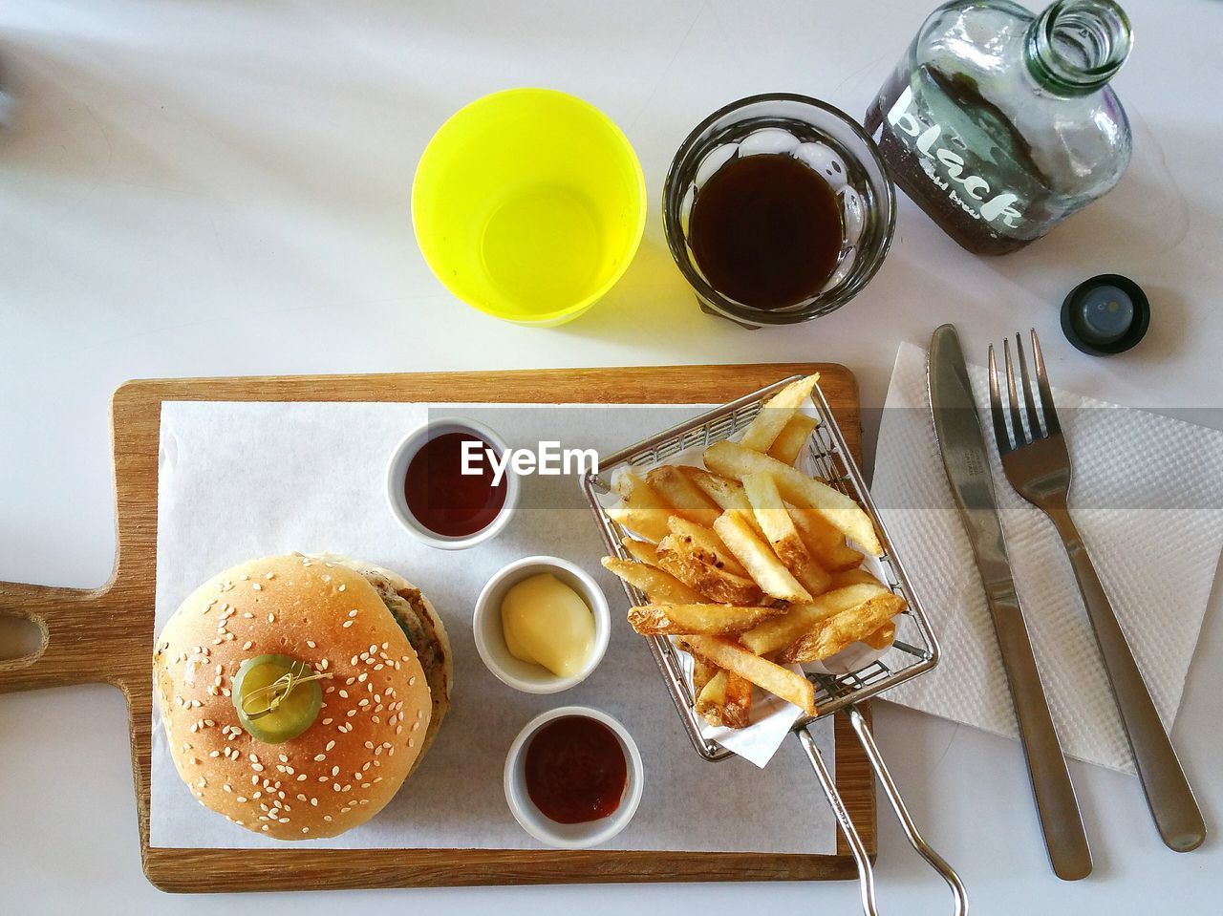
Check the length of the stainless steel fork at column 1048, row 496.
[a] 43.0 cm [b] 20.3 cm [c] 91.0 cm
[b] 20.3 cm
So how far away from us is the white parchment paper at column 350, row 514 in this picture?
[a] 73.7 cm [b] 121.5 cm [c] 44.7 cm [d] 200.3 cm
[c] 44.7 cm
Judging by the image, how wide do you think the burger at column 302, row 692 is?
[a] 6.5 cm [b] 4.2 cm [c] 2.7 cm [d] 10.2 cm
[d] 10.2 cm
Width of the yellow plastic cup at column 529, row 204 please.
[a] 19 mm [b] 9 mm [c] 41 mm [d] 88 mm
[d] 88 mm
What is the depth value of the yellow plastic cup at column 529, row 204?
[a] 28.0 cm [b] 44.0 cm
[b] 44.0 cm
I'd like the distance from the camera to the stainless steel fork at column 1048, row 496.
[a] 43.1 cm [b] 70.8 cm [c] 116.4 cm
[a] 43.1 cm
